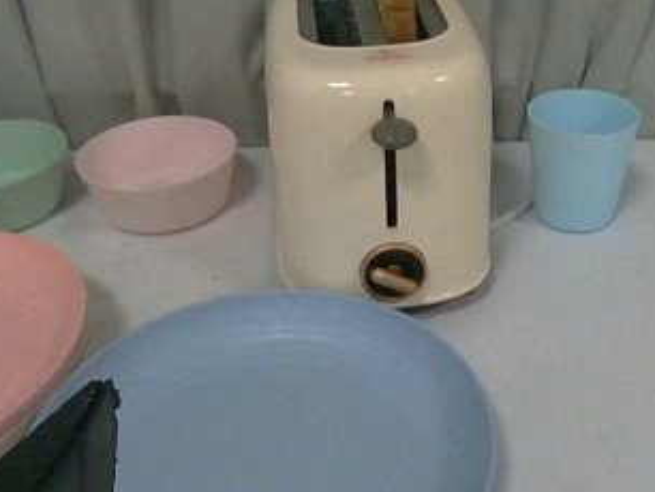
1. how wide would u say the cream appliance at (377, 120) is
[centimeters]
12.4
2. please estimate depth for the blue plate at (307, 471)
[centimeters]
41.4
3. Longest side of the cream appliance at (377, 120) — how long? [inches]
6.9
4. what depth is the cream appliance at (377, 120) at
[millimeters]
441
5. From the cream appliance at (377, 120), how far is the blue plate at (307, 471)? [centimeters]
17.8
